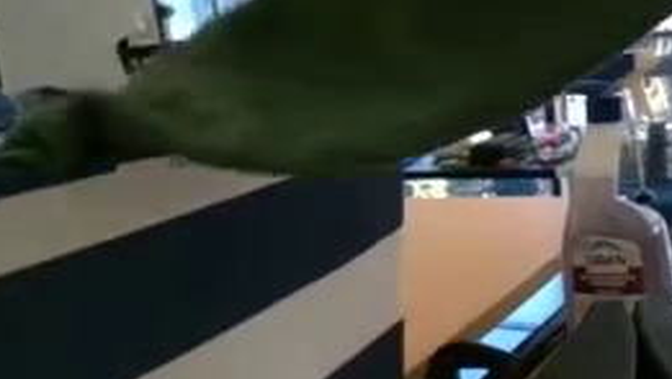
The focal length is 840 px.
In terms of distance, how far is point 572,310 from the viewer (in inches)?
28.49

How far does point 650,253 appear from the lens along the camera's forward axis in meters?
0.684

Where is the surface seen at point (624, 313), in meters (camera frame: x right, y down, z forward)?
(0.033, 0.015, 0.093)

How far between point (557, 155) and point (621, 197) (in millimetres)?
1496

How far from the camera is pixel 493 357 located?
721 millimetres

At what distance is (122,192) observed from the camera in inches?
14.11

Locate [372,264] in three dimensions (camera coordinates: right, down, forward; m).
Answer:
(0.025, 0.048, 0.539)

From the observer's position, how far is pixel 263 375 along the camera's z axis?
1.480 ft

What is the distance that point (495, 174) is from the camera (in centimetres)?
214.8

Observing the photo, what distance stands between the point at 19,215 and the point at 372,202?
0.242 meters

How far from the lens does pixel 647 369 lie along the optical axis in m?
0.080

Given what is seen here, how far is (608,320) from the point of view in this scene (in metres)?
0.090

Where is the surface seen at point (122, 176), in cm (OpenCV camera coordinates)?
(-8.1, -0.5, 35.7)

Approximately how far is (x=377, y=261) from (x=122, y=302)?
0.207m

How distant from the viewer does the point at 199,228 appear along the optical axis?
39.6 cm
